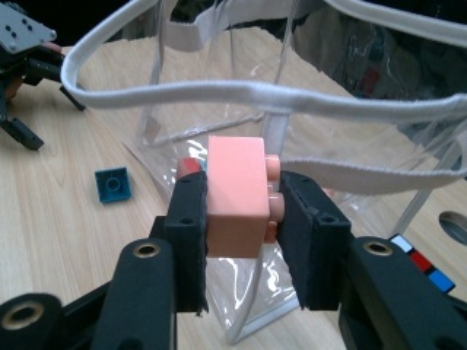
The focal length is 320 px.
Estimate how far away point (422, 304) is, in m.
0.054
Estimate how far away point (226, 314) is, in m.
0.267
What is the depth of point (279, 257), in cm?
31.0
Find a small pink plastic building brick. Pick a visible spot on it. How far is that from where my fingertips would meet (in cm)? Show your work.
Where the fingertips would meet: at (240, 193), depth ≈ 11.2 cm
Small pink plastic building brick: at (244, 206), depth ≈ 9.3 cm
Forward = object depth - fingertip depth = 9.3 - 11.2 = -1.9 cm
Right of the fingertips ≈ 0.0 cm
Down from the fingertips ≈ 0.3 cm
Total distance = sqrt(forward^2 + right^2 + down^2) = sqrt((-1.9)^2 + 0.0^2 + 0.3^2) = 1.9 cm
